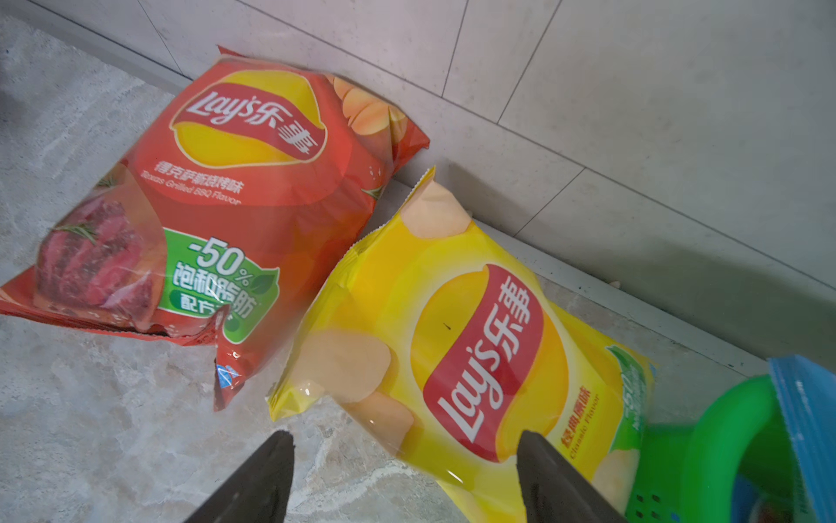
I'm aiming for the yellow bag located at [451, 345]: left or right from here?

Right for the yellow bag located at [451, 345].

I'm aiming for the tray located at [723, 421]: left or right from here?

Right for the tray located at [723, 421].

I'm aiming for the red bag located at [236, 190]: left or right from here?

Left for the red bag located at [236, 190].

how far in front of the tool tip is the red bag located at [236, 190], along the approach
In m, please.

0.079 metres from the fingertips.

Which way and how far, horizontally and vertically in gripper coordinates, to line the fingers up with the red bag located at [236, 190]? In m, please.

The gripper should go 0.083 metres to the left and 0.059 metres up.

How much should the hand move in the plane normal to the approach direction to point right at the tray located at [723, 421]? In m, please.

The sideways and vertical offset from the gripper's axis to the tray located at [723, 421] is 0.137 metres to the right and 0.022 metres down.

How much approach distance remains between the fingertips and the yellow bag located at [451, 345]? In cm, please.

Something like 4.5 centimetres.

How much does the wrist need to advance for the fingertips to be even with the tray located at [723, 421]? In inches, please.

About 1.0 inches.

